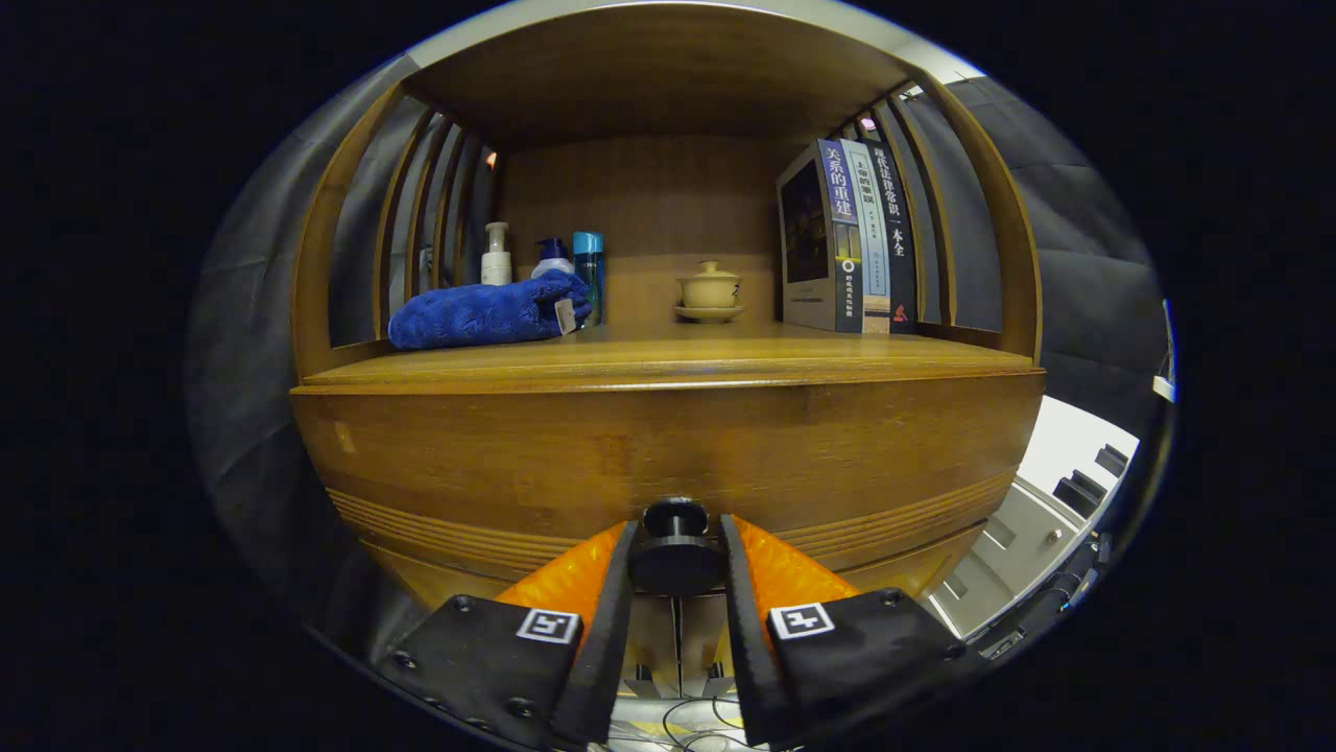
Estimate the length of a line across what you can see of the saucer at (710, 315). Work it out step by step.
Physical size ≈ 7.5 cm
Edges: (678, 314), (738, 314)
Apparent size = 738 - 678 = 60 px
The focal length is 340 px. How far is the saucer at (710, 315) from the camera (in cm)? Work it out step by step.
Distance = focal length × physical size / apparent size = 340 × 7.5 / 60 = 42.5 cm
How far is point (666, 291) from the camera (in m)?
0.491
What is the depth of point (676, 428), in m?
0.143
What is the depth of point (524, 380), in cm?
14.0
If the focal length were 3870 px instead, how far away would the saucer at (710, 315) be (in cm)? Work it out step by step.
Distance = focal length × physical size / apparent size = 3870 × 7.5 / 60 = 483.8 cm
